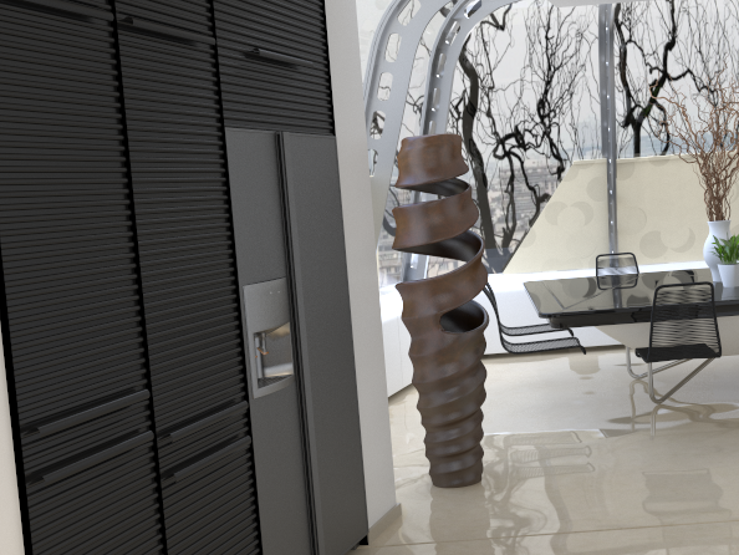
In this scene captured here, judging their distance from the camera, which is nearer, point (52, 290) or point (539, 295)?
point (52, 290)

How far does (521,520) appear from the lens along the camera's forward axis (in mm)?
5033

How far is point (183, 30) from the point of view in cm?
357

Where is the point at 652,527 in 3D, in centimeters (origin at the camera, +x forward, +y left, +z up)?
(476, -124, -110)

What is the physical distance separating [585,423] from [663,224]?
3766 mm

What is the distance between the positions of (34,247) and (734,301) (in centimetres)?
472

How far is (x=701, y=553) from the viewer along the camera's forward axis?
4350mm

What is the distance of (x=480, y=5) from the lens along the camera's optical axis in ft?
30.9

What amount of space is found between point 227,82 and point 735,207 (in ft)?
23.9

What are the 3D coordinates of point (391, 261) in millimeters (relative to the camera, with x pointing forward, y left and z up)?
(10036, -201, 141)

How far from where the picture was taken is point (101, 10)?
10.3 ft

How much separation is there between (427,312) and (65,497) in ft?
9.45

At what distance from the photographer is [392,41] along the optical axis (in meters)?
8.68

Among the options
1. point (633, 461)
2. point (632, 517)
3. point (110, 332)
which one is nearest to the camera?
point (110, 332)

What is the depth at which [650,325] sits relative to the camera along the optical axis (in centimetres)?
685

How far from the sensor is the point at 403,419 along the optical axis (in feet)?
25.0

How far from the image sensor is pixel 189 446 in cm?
352

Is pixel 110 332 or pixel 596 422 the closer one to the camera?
pixel 110 332

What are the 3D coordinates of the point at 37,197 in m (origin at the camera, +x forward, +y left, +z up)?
(2.89, 0.84, 0.20)

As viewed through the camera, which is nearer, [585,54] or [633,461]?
[633,461]

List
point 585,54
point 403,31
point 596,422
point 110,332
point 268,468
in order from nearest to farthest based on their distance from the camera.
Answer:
point 110,332 < point 268,468 < point 596,422 < point 403,31 < point 585,54

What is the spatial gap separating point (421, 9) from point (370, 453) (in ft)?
14.1

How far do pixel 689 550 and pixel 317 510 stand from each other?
1.51m
